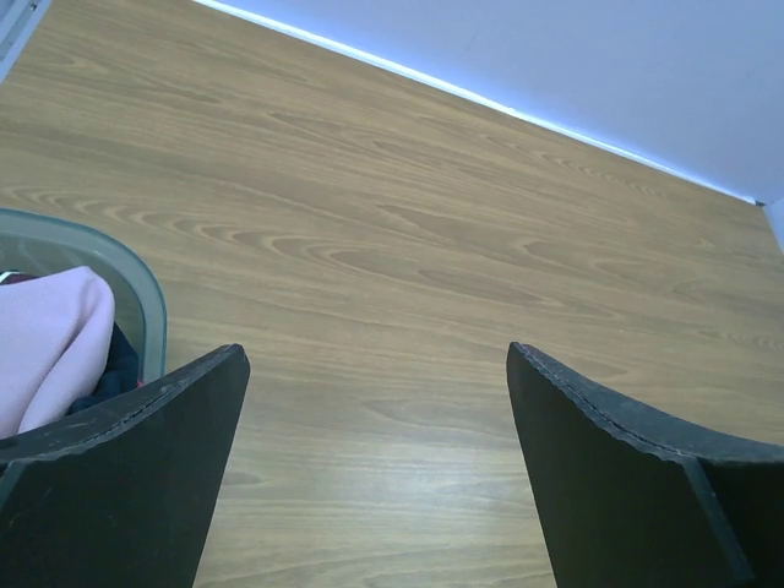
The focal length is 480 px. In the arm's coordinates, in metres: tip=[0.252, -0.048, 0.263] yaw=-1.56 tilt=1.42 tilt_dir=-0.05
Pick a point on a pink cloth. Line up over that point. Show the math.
Pink cloth: at (55, 317)
Going straight down, the gripper lands at: (266, 484)
Offset right in the picture ~ -0.144 m
Offset up in the picture ~ 0.074 m
Picture right, in the arm's axes = (cos(yaw), sin(yaw)) = (cos(-1.56), sin(-1.56)) = (0.011, -1.000)
Picture up, in the arm's axes = (-sin(yaw), cos(yaw)) = (1.000, 0.011)
Move = offset right * picture right + offset up * picture up = -0.144 * (0.011, -1.000) + 0.074 * (1.000, 0.011) = (0.072, 0.145) m
Goal = tip + move = (0.252, -0.048) + (0.072, 0.145) = (0.324, 0.097) m
Length of the move = sqrt(0.072**2 + 0.145**2) = 0.162 m
Lined up already (within 0.02 m)? 0.162 >= 0.02, so no
